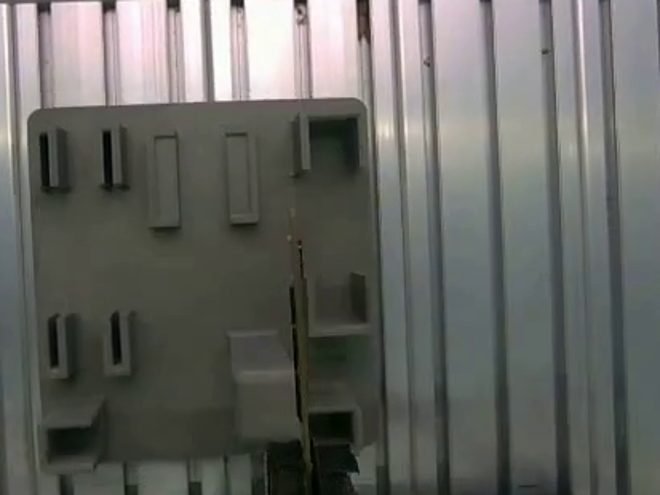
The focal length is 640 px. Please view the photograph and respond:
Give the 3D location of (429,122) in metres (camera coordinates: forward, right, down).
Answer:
(0.414, 0.063, -0.081)

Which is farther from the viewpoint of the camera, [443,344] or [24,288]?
[443,344]

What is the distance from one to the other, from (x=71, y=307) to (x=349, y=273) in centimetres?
17.1

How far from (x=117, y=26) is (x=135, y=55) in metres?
0.02

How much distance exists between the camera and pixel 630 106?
0.43 m

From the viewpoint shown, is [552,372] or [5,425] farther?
[552,372]

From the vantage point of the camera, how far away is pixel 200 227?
381 millimetres

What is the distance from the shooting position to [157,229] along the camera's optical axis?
37.6cm

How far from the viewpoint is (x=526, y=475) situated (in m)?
0.42

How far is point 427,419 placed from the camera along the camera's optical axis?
1.358 ft

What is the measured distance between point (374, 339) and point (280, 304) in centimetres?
6.3

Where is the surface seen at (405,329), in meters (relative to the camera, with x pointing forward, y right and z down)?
(0.411, 0.047, 0.052)

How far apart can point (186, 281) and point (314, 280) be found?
0.256 feet

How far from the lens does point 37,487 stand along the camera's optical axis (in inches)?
14.88

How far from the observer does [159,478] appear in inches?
15.35

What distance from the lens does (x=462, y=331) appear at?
0.42m

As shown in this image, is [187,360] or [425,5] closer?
[187,360]
